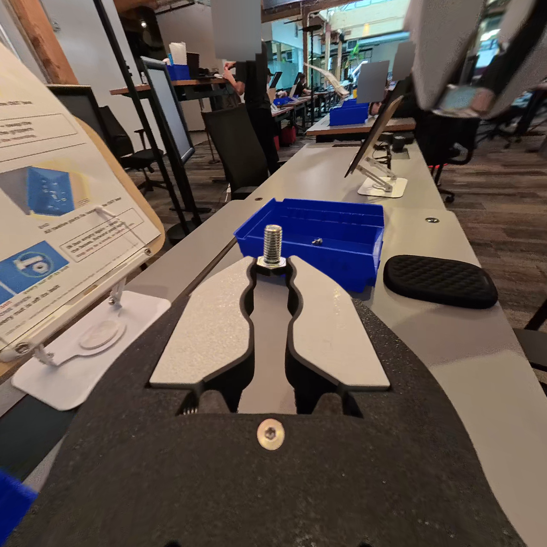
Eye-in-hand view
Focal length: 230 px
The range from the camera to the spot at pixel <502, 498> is 8.8 in.
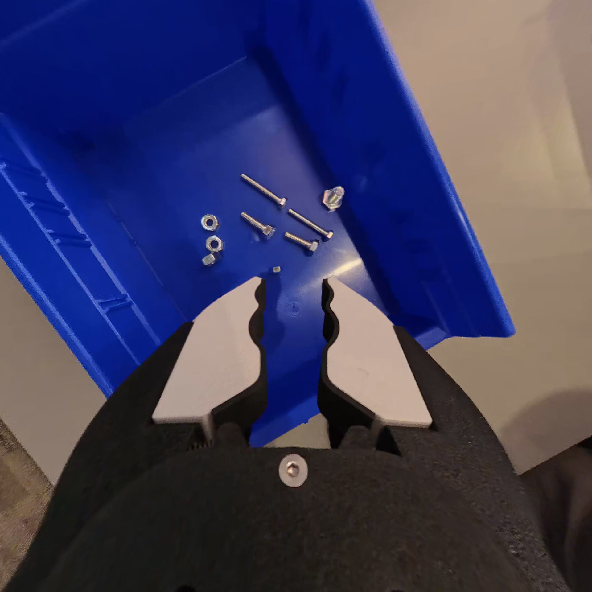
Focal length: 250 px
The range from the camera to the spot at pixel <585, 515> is 11.5 in.
